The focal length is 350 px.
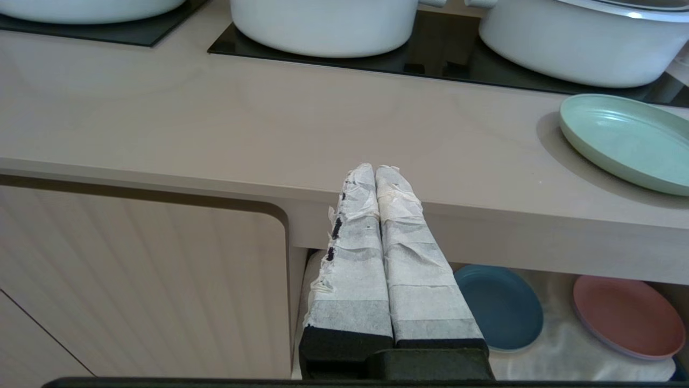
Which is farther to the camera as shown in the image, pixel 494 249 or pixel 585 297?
pixel 585 297

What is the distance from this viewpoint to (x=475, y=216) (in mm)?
348

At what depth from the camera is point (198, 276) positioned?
0.439m

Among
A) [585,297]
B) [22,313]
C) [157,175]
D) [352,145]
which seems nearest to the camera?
[157,175]

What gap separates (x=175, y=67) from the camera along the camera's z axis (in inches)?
19.23

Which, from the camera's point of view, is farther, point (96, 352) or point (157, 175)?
point (96, 352)

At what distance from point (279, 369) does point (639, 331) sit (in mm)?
741

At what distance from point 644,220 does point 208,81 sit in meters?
0.529

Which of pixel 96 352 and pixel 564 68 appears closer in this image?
pixel 564 68

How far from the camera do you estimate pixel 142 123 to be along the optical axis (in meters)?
0.383

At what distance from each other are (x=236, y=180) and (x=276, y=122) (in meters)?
0.110

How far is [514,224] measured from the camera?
1.163ft

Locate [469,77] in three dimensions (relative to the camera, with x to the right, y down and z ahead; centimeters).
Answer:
(19.6, -19.0, 55.5)

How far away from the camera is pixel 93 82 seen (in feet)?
1.444

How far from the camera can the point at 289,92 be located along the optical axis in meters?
0.464

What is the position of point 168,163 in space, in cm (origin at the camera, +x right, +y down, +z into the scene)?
(-17.2, -3.4, 33.9)

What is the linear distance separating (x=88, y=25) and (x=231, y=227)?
0.460 m

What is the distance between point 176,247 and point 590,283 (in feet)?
2.777

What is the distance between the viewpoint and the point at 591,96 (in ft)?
1.627

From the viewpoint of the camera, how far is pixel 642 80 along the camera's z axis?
0.567 meters

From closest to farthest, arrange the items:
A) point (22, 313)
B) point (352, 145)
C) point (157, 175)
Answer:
point (157, 175), point (352, 145), point (22, 313)

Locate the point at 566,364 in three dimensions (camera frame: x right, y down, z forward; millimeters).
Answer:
(439, 331, 691)

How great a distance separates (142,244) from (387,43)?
453mm
